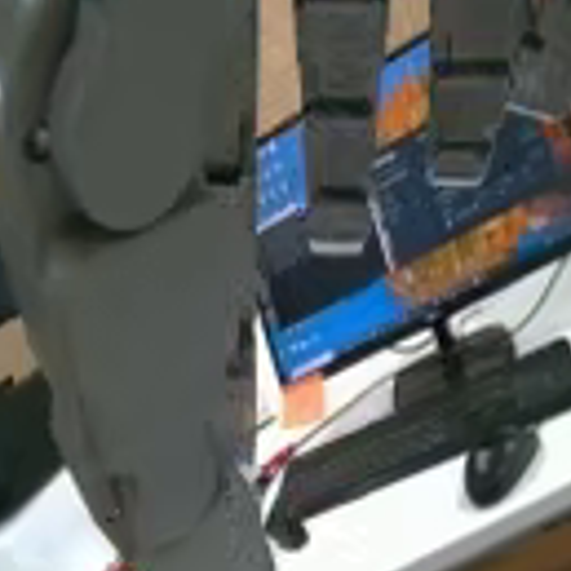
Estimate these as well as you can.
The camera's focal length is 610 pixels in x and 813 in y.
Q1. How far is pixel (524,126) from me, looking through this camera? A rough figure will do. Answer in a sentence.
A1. Judging by eye, pixel (524,126) is 92 centimeters from the camera.

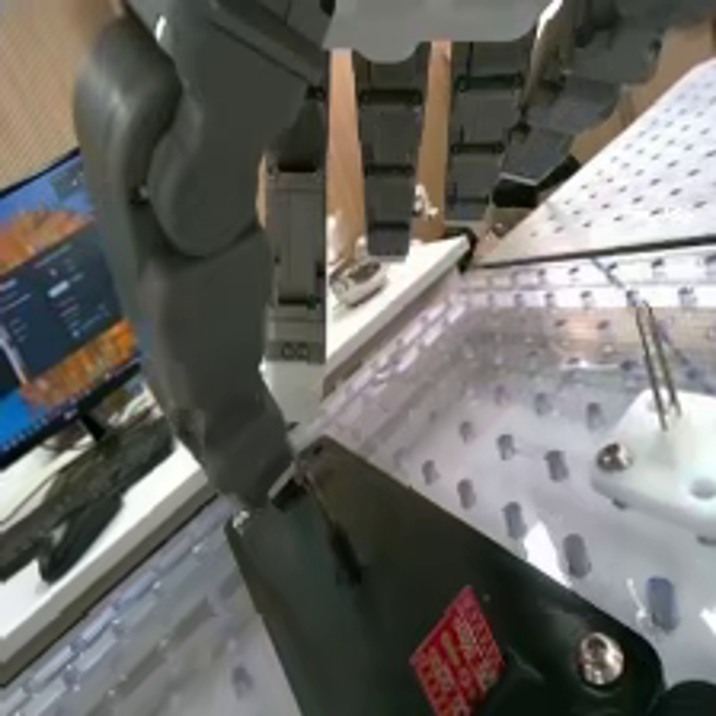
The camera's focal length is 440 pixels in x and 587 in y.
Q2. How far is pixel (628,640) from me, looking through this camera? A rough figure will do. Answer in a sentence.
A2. Judging by eye, pixel (628,640) is 10 centimeters from the camera.

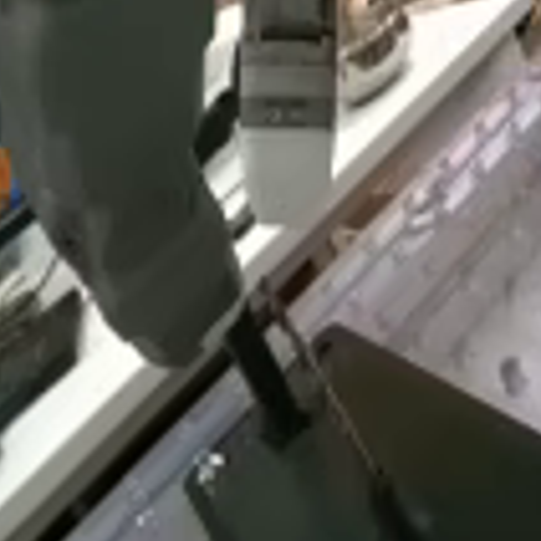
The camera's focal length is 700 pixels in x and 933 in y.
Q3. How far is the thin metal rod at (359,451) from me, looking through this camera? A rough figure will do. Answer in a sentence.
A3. Judging by eye, the thin metal rod at (359,451) is 17 centimeters from the camera.

